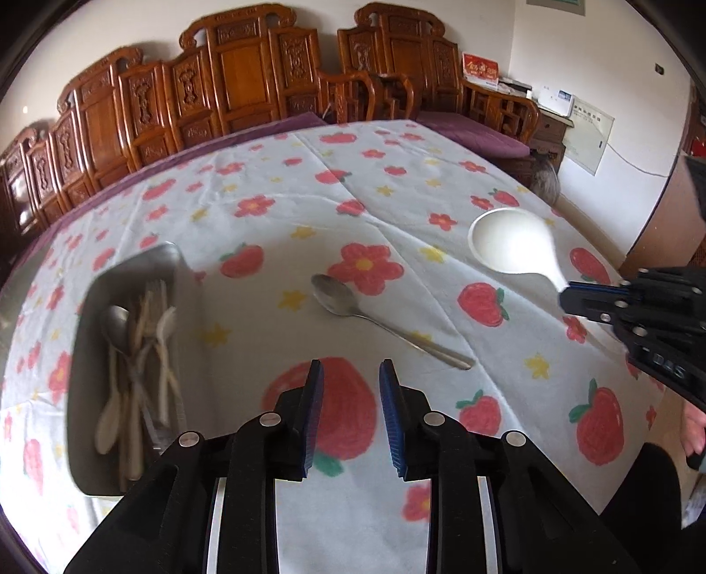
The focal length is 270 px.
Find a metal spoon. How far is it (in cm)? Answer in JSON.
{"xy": [334, 296], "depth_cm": 22.9}
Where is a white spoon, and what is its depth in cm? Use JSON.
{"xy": [511, 239], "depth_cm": 15.4}
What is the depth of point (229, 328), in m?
0.210
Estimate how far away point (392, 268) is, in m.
0.252
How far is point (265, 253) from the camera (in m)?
0.265
